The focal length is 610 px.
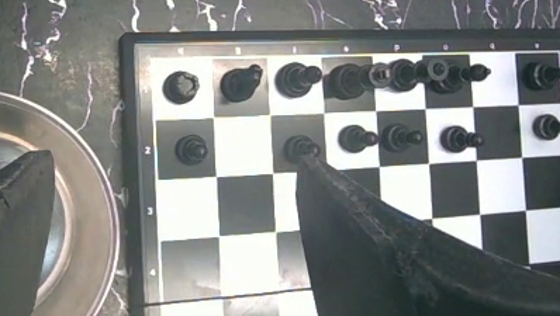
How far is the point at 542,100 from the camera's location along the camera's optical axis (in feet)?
1.305

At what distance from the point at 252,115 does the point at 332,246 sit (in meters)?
0.218

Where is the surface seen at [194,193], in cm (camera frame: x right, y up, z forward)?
(-4.6, -1.8, 32.4)

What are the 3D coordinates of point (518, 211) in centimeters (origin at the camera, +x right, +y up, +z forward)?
(13.9, -3.0, 39.3)

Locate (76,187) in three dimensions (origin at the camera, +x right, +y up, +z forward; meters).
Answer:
(-0.104, -0.015, 0.303)

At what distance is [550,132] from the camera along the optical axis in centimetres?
39.1

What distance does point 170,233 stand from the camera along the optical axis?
0.320m

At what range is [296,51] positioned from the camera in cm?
34.0

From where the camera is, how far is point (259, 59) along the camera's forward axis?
1.093 ft

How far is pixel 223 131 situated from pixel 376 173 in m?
0.092

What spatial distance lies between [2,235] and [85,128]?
22.3 centimetres

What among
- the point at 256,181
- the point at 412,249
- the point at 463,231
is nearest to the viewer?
the point at 412,249

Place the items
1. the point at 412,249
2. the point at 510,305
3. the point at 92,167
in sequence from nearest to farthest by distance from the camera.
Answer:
the point at 510,305 → the point at 412,249 → the point at 92,167

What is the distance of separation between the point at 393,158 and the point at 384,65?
2.09 inches

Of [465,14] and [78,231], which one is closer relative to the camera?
[78,231]

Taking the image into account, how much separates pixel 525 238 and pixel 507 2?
5.80 inches

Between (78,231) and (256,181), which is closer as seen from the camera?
(78,231)

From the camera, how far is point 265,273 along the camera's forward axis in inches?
13.34

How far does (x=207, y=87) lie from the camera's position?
0.324m

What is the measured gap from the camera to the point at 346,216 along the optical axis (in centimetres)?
11.0

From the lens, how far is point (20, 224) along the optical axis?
0.115 metres

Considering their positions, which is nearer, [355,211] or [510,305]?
[510,305]

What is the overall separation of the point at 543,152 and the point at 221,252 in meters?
0.209
